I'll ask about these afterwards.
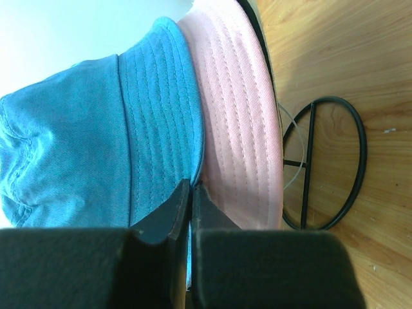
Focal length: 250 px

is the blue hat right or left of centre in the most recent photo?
left
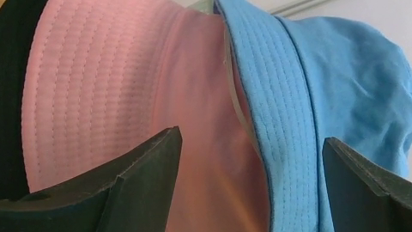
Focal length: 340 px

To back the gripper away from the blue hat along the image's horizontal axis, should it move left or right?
left
